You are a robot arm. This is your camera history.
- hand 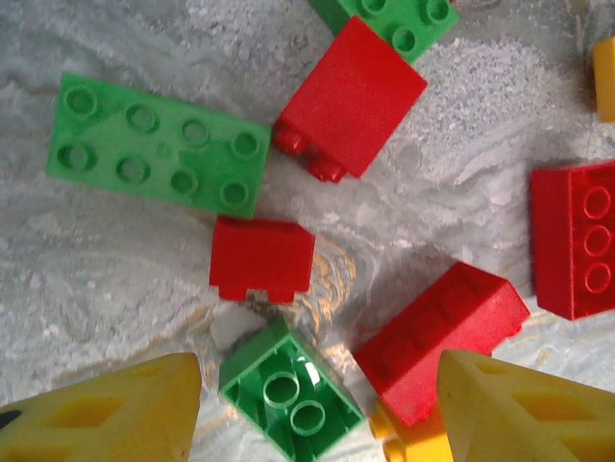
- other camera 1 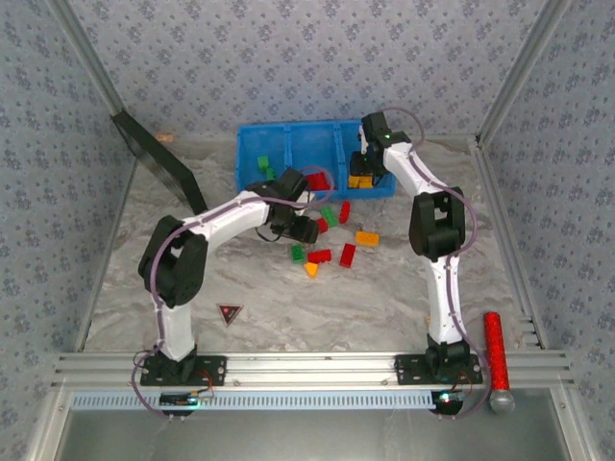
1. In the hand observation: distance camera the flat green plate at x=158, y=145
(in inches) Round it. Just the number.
5
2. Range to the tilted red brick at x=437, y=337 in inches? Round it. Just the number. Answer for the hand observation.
5
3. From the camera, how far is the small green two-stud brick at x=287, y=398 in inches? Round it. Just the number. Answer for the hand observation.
5
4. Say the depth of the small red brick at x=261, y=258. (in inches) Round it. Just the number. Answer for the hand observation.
5
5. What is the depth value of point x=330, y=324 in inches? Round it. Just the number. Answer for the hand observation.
6
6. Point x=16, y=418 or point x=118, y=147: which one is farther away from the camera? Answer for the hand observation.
point x=118, y=147
